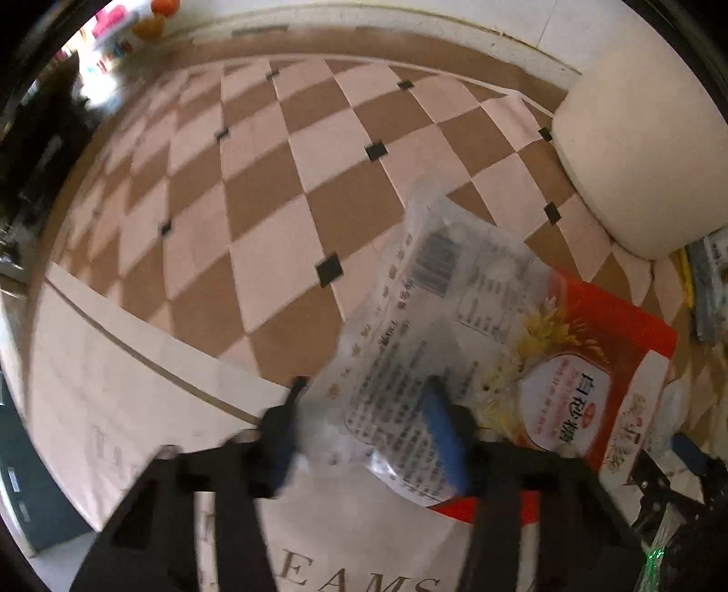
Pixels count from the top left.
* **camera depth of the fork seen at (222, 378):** can't see any fork
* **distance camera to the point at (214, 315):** 5.4in
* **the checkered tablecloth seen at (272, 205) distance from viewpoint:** 5.9in
